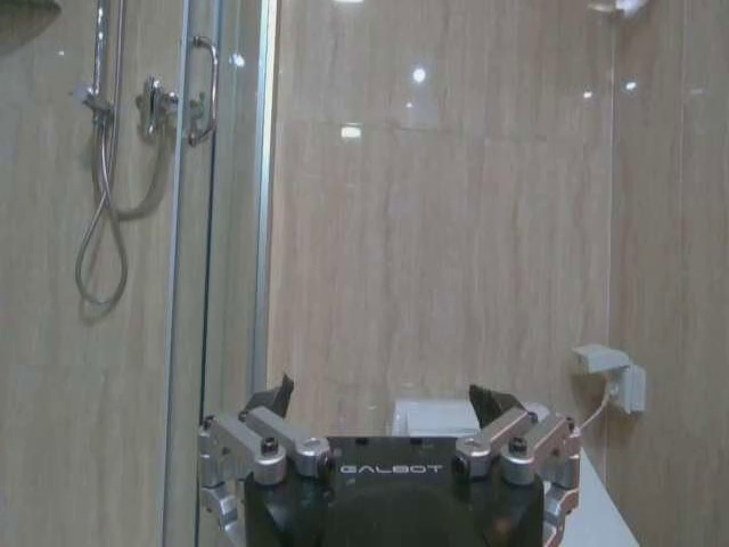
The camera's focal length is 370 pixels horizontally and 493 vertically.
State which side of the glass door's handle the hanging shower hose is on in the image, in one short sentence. The shower hose is to the left of the door handle.
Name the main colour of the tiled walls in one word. Beige
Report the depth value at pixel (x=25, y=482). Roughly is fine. 1043 mm.
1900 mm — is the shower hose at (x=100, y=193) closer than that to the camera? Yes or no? Yes.
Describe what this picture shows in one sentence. A robot gripper is pointed towards a bathroom with shiny wood-grain walls, a glass shower enclosure on the left and a white fixture partly hidden behind the gripper.
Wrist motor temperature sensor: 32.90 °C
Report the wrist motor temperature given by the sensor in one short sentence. The wrist motor temperature is 32.90 °C.
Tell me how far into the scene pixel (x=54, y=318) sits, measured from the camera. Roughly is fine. 1058 mm.
